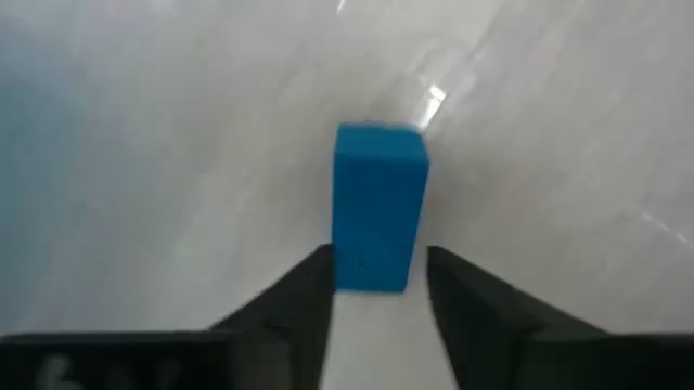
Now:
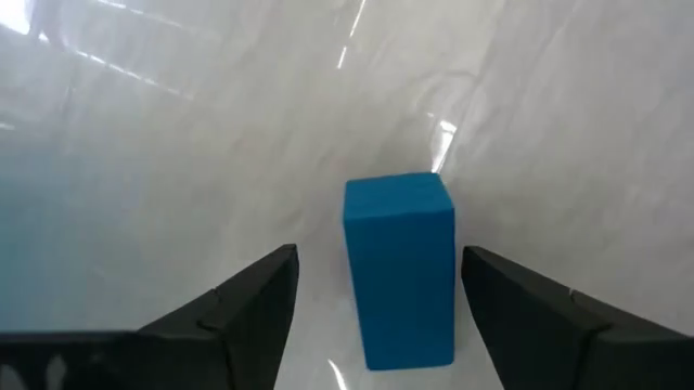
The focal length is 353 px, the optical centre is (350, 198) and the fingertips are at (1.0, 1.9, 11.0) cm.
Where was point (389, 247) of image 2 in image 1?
[370, 185]
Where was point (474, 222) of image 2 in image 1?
[444, 179]
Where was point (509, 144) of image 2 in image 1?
[487, 118]
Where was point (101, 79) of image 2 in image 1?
out of view
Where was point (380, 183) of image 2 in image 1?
[369, 131]
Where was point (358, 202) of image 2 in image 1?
[349, 141]
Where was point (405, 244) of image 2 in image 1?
[383, 185]
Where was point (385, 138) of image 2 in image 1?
[380, 90]
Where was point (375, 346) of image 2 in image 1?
[343, 267]
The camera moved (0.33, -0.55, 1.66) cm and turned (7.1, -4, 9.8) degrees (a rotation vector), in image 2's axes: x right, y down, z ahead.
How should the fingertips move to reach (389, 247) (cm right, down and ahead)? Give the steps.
Match in image 1: (370, 185)
Lens distortion: small
Without the rotation = (370, 185) rotated by (-7.1, 4, -9.8) degrees = (396, 223)
Shift in y = 223 − 247 = -24 px
Pixels from centre = 223 − 198 = 25 px
Depth = (focal length × move down − pixels from centre × move ahead) / shift = (353 × (-0.55) − 25 × 1.66) / (-24) = (-194.15 − 41.5) / (-24) = -235.65 / (-24) = 9.8 cm
Right of the camera = (x − centre x) × depth / focal length = (389 − 350) × 9.8 / 353 = 1.1 cm
Down from the camera = (y − centre y) × depth / focal length = (247 − 198) × 9.8 / 353 = 1.4 cm
Offset = (right, down, depth) − fingertips = (1.1, 1.4, 9.8) − (1.0, 1.9, 11.0) = (0.1, -0.5, -1.2) cm
Between the fingers? yes
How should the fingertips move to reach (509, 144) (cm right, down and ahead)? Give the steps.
Match in image 1: (487, 118)
Lens distortion: small
Without the rotation = (487, 118) rotated by (-7.1, 4, -9.8) degrees = (500, 137)
Shift in x = 500 − 509 = -9 px, too small to triangulate
Depth ≈ 12.4 cm
Right of the camera = (x − centre x) × depth / focal length = (509 − 350) × 12.4 / 353 = 5.6 cm
Down from the camera = (y − centre y) × depth / focal length = (144 − 198) × 12.4 / 353 = -1.9 cm
Offset = (right, down, depth) − fingertips = (5.6, -1.9, 12.4) − (1.0, 1.9, 11.0) = (4.6, -3.8, 1.4) cm
Between the fingers? no
